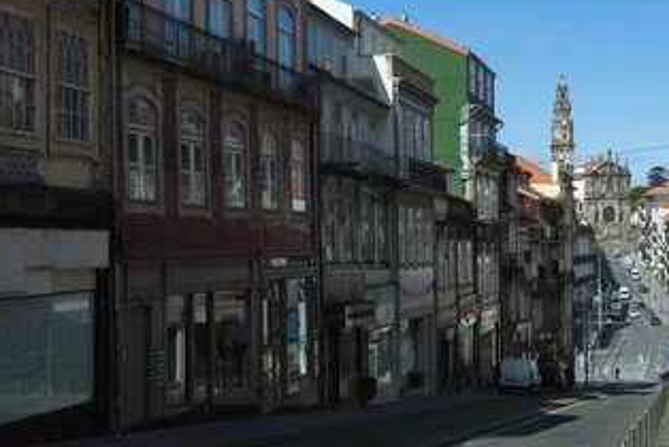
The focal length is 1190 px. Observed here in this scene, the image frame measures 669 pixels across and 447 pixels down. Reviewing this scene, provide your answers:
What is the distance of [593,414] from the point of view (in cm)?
3156

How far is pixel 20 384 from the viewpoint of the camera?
1833 cm

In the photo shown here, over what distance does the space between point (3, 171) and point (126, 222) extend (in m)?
4.10

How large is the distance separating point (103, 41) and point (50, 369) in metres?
5.79

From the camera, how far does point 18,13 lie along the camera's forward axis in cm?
1840

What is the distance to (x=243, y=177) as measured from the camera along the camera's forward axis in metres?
27.7

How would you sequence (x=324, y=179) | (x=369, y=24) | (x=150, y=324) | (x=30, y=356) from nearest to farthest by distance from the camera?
(x=30, y=356) < (x=150, y=324) < (x=324, y=179) < (x=369, y=24)

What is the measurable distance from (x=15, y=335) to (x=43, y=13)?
5085 mm

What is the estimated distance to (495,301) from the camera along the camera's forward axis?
6074 cm

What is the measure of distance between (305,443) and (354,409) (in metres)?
13.8

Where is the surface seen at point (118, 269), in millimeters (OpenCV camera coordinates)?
(-3794, 807, 21164)

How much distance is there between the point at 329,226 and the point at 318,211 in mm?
1508

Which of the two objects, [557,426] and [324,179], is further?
[324,179]

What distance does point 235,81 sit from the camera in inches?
1040

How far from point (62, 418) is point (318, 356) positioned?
44.7 ft

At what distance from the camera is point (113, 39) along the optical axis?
2133 centimetres

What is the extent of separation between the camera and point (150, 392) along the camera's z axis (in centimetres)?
2236

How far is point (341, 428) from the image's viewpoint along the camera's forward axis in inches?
941

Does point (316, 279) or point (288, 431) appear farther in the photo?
point (316, 279)

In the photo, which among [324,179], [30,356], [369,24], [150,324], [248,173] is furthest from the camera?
[369,24]

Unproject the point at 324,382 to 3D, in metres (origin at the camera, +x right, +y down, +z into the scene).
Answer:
(-0.26, 4.41, 32.98)

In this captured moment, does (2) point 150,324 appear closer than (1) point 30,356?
No

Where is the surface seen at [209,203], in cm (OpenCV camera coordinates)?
(-265, -43, 2559)
